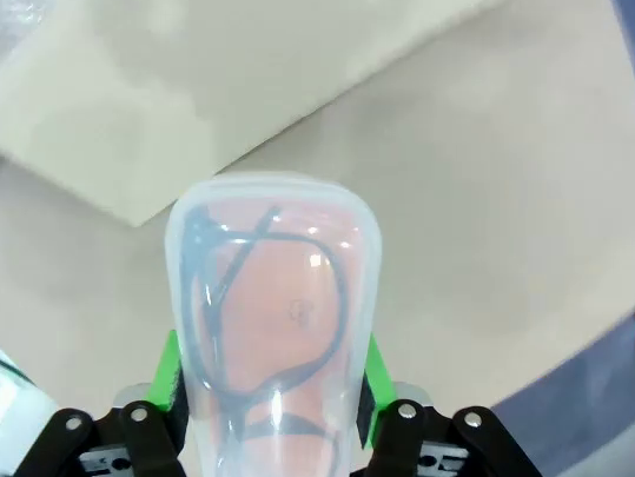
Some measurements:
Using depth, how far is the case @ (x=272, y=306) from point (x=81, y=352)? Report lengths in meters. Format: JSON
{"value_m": 0.285}
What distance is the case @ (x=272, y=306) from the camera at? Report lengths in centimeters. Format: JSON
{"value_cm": 12.0}
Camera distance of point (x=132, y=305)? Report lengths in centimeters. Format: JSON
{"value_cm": 30.2}
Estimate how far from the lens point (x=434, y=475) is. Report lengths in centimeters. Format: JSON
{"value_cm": 9.4}
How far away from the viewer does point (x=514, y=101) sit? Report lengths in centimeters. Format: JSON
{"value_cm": 26.4}
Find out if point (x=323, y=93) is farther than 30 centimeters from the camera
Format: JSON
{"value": false}
